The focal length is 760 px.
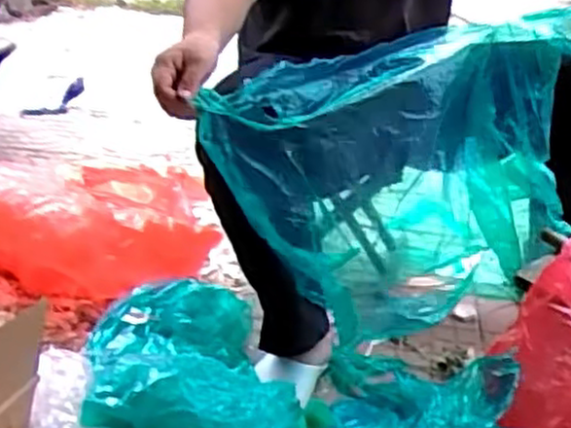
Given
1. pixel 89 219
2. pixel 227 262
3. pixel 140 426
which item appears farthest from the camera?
pixel 227 262

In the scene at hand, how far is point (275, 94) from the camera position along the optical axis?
1003 millimetres

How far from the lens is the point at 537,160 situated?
1340 mm

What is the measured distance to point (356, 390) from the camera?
134.4 cm

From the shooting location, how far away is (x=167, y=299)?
1421 mm

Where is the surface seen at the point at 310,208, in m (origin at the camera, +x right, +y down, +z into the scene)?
(0.036, -0.008, 1.066)

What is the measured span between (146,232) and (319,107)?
637 mm

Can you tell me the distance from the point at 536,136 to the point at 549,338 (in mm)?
407

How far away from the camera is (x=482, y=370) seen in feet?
3.77

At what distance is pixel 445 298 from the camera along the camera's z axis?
124.0 cm

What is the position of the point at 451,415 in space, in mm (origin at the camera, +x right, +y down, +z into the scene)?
(247, 300, 1121)

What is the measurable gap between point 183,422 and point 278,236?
0.971 feet

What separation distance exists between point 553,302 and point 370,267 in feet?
2.00

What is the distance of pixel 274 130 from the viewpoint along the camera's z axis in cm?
102.1

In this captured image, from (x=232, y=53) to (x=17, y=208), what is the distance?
508 millimetres

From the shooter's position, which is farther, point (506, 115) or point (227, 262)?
point (227, 262)

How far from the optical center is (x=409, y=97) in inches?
43.85

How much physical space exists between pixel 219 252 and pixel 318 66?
0.89m

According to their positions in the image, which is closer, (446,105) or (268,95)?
(268,95)

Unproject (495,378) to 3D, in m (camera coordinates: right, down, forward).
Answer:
(0.312, 0.244, 1.117)

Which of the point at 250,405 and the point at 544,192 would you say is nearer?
the point at 250,405

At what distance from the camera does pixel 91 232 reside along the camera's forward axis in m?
1.48

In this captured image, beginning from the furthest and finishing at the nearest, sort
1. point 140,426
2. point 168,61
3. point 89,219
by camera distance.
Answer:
point 89,219 > point 140,426 > point 168,61
